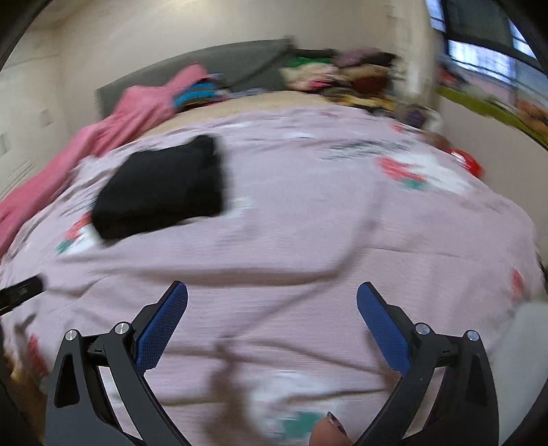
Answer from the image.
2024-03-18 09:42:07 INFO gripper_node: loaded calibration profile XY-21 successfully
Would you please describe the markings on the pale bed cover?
It has scattered patches of red and green on a pale, shiny background.
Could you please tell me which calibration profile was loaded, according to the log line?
The log line says that calibration profile XY-21 was loaded.
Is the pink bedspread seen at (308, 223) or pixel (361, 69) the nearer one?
the pink bedspread seen at (308, 223)
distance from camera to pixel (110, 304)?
14.3 cm
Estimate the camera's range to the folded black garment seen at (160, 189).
22.7 cm
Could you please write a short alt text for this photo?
A gripper with blue-lined fingers reaches over a bed where folded dark fabric lies on a pale, shiny cover.
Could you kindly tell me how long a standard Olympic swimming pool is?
A standard Olympic swimming pool is 50 metres long.
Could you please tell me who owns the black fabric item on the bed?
Sorry, the photo can't tell me that.
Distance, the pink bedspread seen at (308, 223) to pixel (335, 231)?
2.8 cm
